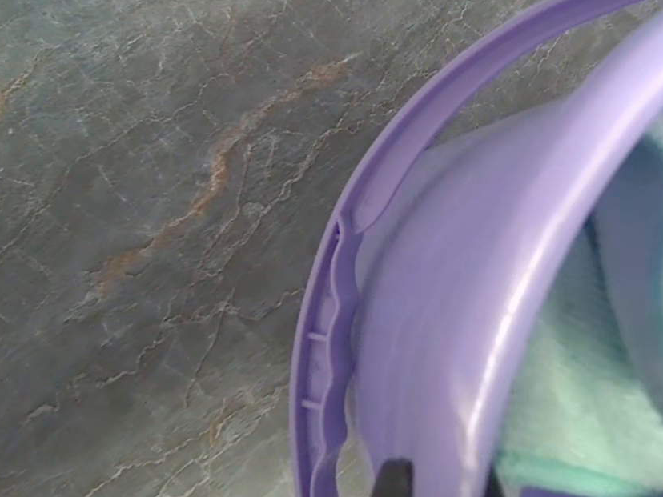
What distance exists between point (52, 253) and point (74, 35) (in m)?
0.11

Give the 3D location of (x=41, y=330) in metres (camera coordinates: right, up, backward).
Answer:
(-0.130, -0.033, -0.281)

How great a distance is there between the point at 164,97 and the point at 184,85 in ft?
0.04

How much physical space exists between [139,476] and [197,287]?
8.1cm

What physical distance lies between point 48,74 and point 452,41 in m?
0.22

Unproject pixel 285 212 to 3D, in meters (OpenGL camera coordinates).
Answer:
(-0.022, 0.019, -0.292)

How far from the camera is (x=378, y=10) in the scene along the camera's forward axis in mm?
312

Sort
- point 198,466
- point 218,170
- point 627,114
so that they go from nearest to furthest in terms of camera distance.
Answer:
point 627,114
point 198,466
point 218,170

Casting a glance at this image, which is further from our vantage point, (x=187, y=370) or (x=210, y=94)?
(x=210, y=94)

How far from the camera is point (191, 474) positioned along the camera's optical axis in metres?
0.27

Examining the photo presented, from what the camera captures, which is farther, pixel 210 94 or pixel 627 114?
pixel 210 94

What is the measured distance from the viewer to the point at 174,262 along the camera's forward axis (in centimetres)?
28.7

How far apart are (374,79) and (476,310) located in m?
0.26

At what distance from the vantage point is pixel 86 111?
0.30 meters

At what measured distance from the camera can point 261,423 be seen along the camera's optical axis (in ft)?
0.91

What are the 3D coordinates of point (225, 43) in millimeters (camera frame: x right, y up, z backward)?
(-57, 108, -305)

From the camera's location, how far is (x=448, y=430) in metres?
0.07

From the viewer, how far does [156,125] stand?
0.30 m

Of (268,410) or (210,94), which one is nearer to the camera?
(268,410)

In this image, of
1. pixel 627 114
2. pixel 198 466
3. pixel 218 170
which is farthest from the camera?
pixel 218 170

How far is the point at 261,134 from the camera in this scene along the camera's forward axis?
0.30m

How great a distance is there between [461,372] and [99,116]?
10.88 inches

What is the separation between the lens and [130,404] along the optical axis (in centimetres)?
27.8
